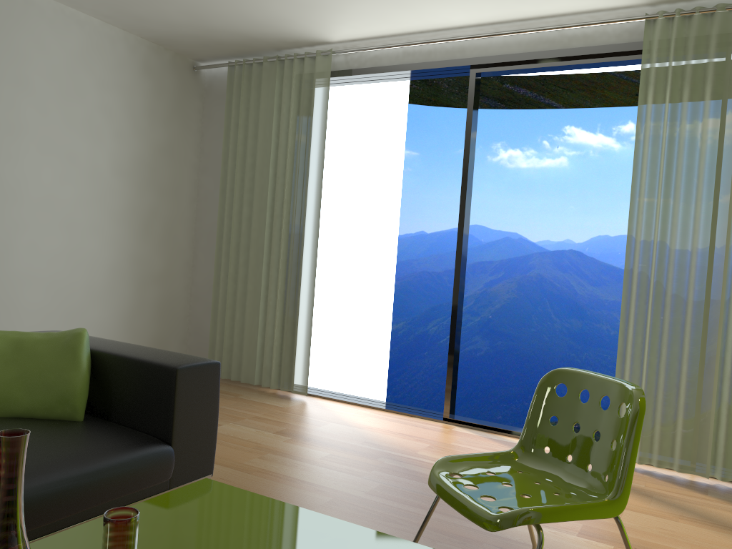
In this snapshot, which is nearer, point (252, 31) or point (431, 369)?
point (252, 31)

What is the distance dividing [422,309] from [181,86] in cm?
622

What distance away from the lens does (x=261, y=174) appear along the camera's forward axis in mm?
4970

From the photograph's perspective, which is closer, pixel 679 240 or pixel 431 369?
pixel 679 240

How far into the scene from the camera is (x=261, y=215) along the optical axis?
4971mm

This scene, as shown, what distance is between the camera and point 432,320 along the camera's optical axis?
10524 mm

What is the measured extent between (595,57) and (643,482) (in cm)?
251

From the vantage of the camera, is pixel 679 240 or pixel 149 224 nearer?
pixel 679 240

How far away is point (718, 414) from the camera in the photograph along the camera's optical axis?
3.45m

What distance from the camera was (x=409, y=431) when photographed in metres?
4.04

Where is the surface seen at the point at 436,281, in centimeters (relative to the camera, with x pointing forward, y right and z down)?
(1051, 117, 11)

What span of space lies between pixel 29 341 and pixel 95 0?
8.79 feet

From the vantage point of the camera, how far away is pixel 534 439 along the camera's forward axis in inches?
85.2

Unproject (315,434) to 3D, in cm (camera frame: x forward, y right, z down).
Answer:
(380, -30, 96)

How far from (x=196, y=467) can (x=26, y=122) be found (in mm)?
2830

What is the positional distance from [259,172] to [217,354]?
1.50 m

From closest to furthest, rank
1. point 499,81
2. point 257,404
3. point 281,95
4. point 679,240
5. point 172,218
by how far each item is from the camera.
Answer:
point 679,240 → point 257,404 → point 281,95 → point 172,218 → point 499,81

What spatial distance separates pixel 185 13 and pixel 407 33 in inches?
59.2

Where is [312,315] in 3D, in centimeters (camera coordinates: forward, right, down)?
(470, -40, 30)

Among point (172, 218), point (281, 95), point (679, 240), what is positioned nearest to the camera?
point (679, 240)

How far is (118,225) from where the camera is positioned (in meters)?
4.79

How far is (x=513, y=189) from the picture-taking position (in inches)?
404

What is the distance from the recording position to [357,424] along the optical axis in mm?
4105
